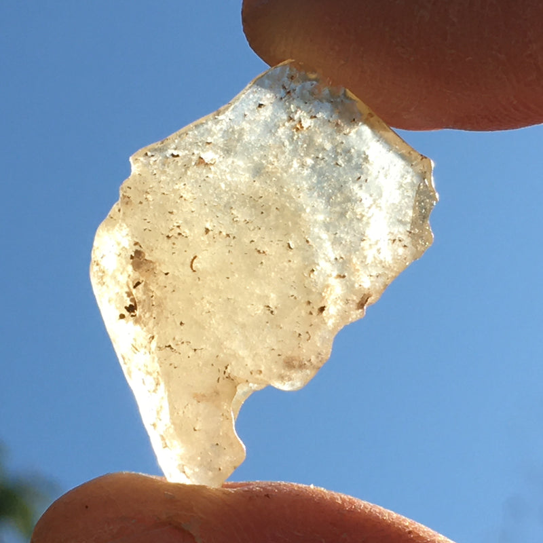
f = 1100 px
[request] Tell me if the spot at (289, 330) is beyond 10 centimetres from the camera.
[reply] no
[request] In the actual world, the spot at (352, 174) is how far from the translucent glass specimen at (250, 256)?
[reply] about 0.9 centimetres
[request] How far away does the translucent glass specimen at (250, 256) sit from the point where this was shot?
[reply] about 7.3 centimetres
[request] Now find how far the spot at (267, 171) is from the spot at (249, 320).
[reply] about 1.0 centimetres
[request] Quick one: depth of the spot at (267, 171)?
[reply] about 7.2 centimetres
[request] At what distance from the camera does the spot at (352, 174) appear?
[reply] about 7.4 centimetres
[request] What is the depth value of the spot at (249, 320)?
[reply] about 7.4 centimetres
